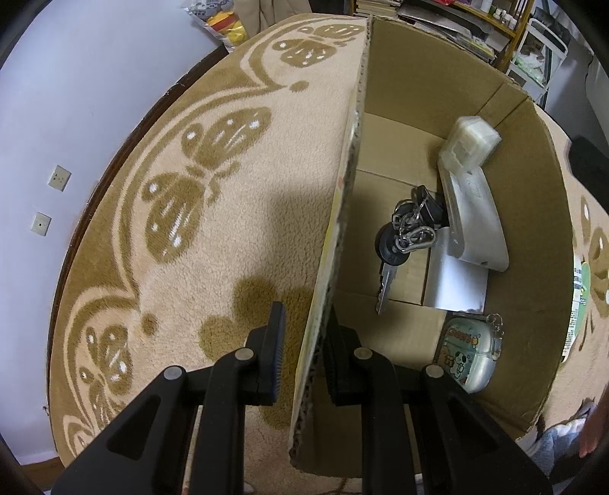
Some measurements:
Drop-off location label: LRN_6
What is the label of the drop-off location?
The drop-off location label is LRN_6.

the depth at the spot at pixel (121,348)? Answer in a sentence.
The spot at pixel (121,348) sits 18.8 cm from the camera.

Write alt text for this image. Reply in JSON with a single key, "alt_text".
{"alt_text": "An open cardboard box holding keys and a few small items, on a brown and beige patterned blanket, with black gripper fingers in the foreground."}

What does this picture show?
A black gripper is positioned over an open cardboard box with a bunch of keys and some small pale objects in it, set on a beige blanket with a brown butterfly pattern.

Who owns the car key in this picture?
The photo can't tell me who owns the key.

